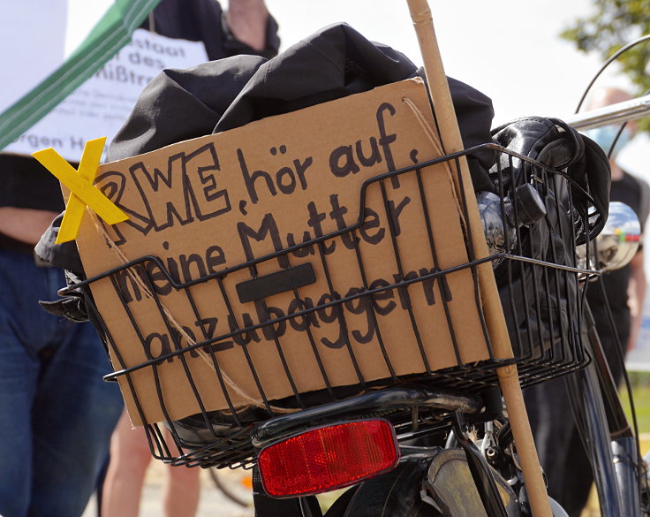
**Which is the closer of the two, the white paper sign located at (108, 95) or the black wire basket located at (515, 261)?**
black wire basket

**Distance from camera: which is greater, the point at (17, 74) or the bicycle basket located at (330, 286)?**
point at (17, 74)

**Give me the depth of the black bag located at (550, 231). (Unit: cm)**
102.2

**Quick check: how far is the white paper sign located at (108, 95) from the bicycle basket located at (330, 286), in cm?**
86.8

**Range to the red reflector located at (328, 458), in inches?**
36.5

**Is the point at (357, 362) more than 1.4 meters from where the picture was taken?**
Nope.

